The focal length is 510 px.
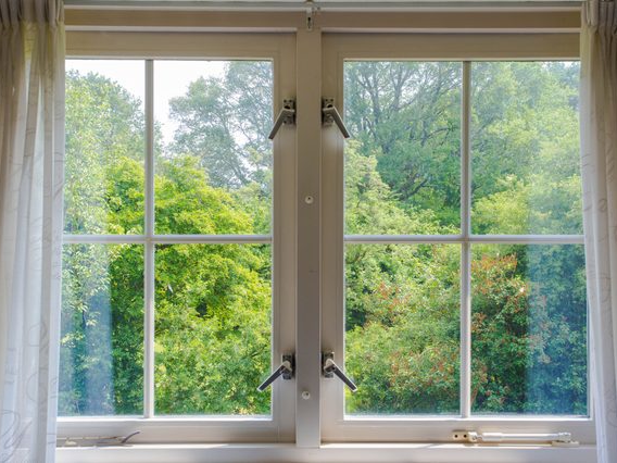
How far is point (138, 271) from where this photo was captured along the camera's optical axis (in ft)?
4.58

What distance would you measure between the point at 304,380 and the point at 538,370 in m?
0.65

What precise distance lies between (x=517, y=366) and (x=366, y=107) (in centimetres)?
83

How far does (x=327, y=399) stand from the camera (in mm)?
1403

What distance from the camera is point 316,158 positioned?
4.42ft

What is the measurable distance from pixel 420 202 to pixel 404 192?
5cm

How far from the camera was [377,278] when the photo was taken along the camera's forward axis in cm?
141

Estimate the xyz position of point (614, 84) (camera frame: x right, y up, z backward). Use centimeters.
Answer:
(75, 36, -125)

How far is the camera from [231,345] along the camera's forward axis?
4.59 ft

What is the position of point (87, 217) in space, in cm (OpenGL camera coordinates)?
(-61, 4, -139)

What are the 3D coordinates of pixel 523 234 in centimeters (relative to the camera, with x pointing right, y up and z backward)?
(60, -1, -141)

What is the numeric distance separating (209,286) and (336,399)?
470 millimetres

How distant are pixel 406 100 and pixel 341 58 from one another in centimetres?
21

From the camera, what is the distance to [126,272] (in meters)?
1.39

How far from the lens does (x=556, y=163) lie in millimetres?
1406

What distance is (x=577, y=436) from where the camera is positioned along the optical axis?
140 centimetres

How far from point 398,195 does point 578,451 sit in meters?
0.84

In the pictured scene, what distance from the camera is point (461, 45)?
139 centimetres
